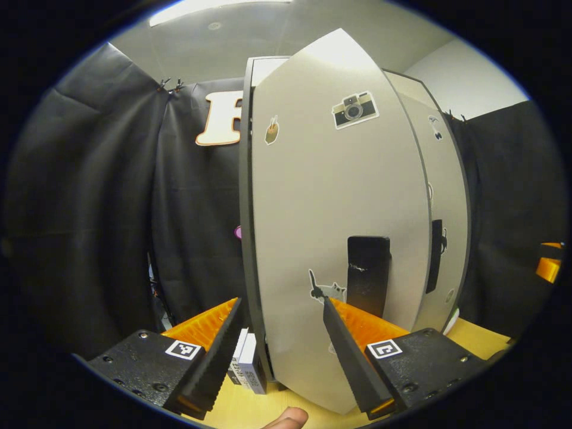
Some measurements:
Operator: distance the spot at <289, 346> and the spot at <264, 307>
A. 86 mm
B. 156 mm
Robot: A.
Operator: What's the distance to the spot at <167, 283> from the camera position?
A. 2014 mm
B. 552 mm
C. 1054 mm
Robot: B.
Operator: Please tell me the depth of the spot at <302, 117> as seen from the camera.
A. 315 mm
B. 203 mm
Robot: B.
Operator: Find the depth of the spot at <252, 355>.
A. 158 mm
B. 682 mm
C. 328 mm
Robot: C.
